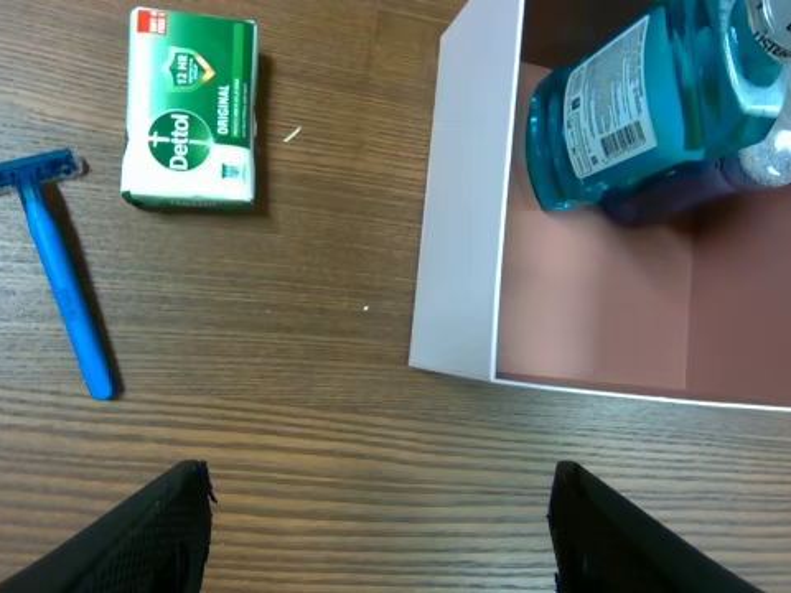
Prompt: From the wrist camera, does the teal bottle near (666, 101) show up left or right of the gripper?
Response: right

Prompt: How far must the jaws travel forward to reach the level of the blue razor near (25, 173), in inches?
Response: 6.3 in

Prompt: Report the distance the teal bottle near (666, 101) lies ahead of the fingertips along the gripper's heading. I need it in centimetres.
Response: 16.3 cm

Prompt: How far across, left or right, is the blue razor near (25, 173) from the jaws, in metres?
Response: left: 0.156 m

